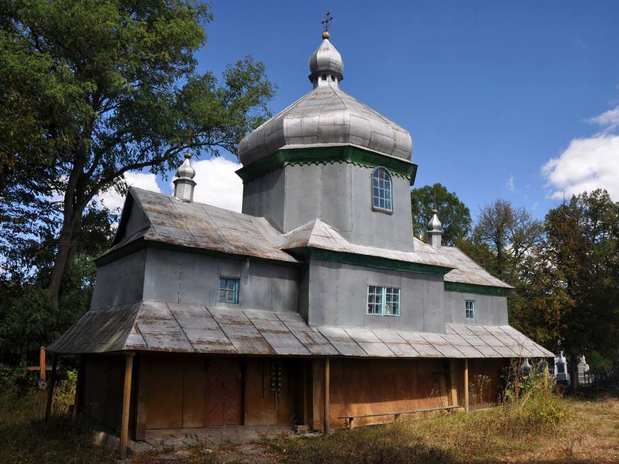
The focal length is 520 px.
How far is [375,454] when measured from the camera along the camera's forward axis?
10.7 meters

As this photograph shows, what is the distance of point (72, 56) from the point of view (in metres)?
22.1

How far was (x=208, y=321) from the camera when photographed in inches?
501

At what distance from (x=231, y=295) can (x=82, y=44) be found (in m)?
13.7

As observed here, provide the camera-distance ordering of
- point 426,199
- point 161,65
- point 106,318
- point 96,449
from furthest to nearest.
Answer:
1. point 426,199
2. point 161,65
3. point 106,318
4. point 96,449

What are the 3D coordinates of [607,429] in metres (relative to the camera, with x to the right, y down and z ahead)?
(8.38, 5.56, 15.02)

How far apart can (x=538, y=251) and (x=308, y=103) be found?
61.0 feet

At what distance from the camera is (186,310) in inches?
506

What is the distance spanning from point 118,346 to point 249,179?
377 inches

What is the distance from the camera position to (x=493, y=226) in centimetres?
3908

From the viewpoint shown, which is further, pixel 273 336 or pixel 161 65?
pixel 161 65

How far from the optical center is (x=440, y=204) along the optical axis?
42616mm

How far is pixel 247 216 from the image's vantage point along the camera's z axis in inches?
681

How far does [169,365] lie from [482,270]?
1592cm

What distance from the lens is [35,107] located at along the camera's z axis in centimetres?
1213

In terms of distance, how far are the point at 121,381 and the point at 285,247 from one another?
5.78 m

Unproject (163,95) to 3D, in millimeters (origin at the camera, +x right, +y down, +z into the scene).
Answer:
(-6852, -6449, 24508)

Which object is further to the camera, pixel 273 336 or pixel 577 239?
pixel 577 239

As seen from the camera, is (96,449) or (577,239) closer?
(96,449)

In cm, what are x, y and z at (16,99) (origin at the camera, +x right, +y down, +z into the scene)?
(-537, -242, 944)

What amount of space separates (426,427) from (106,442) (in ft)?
27.0

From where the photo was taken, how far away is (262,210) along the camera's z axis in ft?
59.8

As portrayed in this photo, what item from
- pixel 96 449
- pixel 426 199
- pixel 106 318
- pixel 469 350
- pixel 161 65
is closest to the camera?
pixel 96 449
